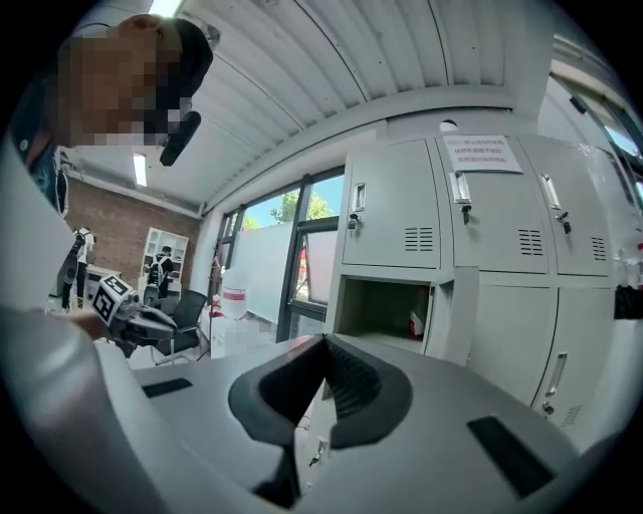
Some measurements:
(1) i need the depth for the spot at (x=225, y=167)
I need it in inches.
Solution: 82.5 in.
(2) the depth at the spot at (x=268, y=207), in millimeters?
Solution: 2347 mm.
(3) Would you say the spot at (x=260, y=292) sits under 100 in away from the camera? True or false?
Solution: True.
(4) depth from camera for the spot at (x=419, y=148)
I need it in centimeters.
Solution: 37.4 cm.
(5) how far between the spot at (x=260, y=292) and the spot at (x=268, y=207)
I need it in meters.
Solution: 1.368 m.
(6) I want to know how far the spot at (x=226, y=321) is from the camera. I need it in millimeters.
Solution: 1250 mm.
